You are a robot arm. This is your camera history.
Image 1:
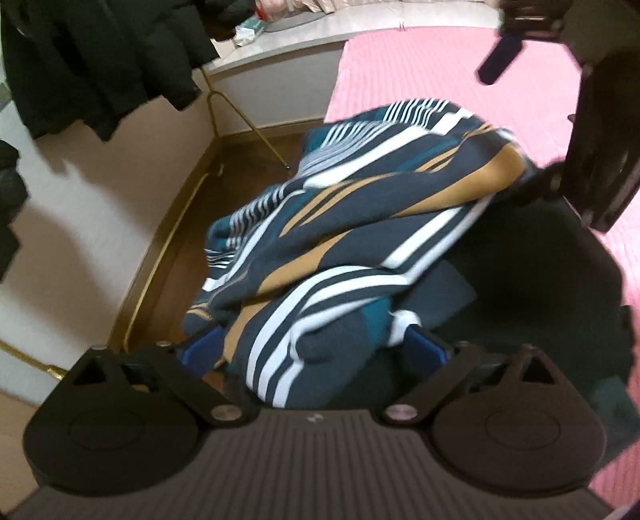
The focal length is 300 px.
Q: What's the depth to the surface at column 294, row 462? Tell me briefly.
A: 0.048m.
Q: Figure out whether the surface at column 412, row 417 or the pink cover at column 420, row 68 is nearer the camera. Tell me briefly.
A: Closer: the surface at column 412, row 417
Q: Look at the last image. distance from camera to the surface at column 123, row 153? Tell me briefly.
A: Approximately 0.700m.
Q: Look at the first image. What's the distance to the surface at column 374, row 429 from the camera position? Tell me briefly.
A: About 0.057m from the camera.
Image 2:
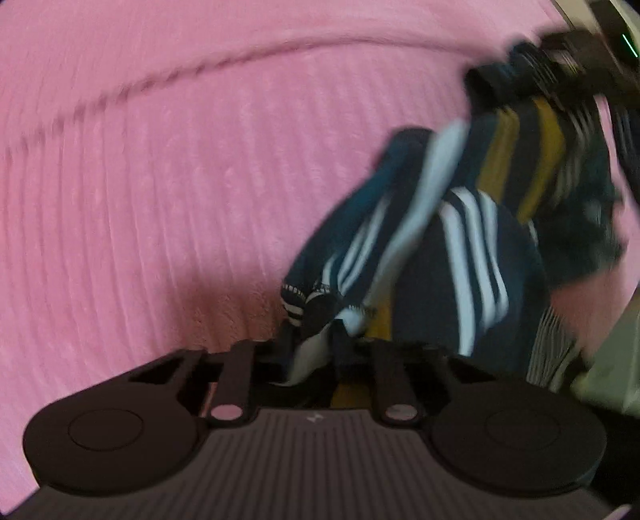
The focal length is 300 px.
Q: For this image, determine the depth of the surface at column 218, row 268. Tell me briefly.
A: I'd say 0.124m.
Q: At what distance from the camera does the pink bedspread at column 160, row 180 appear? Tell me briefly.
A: Roughly 0.119m.
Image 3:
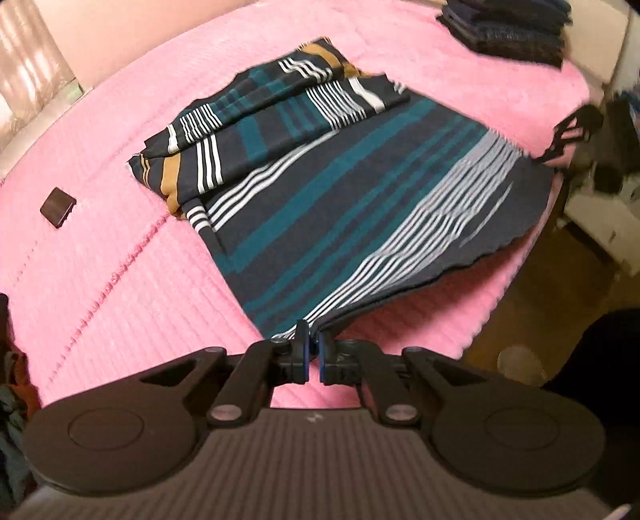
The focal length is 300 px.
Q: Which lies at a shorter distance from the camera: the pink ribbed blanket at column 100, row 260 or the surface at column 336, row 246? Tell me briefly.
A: The surface at column 336, row 246 is nearer.
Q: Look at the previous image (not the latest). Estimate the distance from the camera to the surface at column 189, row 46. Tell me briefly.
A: The depth is 0.125m.
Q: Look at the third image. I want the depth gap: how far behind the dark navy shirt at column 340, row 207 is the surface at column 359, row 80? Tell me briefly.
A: About 0.107m.
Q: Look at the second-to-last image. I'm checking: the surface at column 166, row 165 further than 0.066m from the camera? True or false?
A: true
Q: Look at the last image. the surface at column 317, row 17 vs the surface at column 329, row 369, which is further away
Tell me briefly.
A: It would be the surface at column 317, row 17.
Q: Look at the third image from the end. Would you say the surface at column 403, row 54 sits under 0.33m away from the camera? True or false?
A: false
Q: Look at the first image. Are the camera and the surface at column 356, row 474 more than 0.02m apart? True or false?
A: true
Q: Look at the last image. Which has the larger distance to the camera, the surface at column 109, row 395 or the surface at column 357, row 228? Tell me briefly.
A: I think the surface at column 357, row 228.
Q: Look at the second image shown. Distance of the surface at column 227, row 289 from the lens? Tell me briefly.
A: 0.124m, roughly.
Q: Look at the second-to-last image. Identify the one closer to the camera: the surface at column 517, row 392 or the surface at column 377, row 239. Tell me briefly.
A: The surface at column 517, row 392 is the nearer one.
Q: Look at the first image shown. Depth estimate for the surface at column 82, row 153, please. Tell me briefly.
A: The depth is 0.566m.
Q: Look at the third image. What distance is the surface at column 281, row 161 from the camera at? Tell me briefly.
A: It's roughly 0.393m from the lens.
